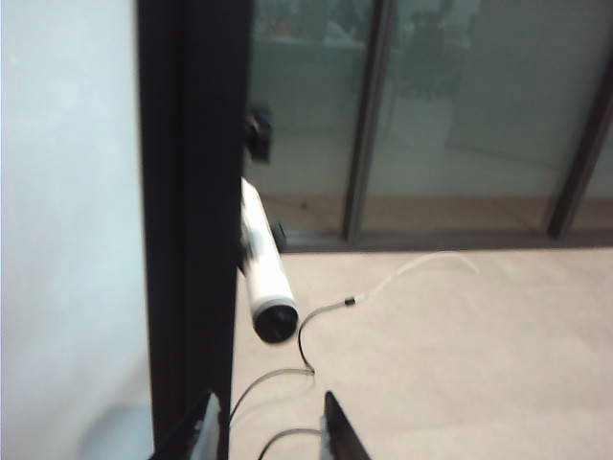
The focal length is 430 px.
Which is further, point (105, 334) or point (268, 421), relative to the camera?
point (268, 421)

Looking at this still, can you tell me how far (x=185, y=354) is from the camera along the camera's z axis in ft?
0.630

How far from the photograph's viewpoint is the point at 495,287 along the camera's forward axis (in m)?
1.824

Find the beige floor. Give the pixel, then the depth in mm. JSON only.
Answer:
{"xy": [460, 364], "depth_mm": 1373}

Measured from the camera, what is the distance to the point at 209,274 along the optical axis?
17.4 cm

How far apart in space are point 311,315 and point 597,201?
1607mm

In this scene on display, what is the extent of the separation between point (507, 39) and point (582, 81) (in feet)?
1.396

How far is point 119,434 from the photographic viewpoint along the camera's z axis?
0.723 ft

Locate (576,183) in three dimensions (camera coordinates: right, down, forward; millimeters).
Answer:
(1216, -207, 2017)

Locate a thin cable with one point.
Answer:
[401, 271]

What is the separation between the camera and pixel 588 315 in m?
1.696

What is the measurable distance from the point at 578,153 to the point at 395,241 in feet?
2.999

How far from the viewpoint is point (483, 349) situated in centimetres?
145.3

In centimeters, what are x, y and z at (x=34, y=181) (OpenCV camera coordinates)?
(-9.9, -1.7, 15.7)

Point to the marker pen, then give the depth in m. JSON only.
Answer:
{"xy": [265, 273], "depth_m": 0.160}

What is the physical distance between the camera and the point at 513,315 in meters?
1.647

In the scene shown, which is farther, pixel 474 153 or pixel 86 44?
pixel 474 153

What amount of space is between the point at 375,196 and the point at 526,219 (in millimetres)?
802

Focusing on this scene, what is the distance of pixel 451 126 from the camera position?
5.853 ft

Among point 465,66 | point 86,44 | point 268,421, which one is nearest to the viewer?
point 86,44
